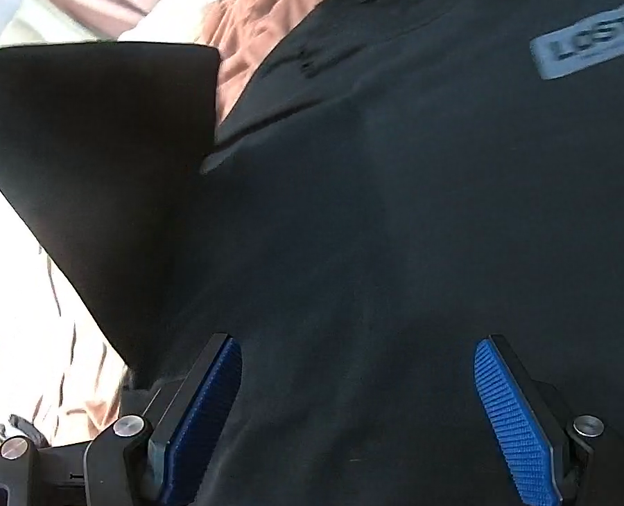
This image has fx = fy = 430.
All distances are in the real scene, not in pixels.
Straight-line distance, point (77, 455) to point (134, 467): 16 millimetres.
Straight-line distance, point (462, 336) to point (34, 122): 255 millimetres.
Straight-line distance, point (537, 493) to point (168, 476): 70 millimetres.
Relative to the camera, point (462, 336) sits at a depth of 186 millimetres.
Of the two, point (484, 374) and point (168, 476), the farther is point (484, 374).
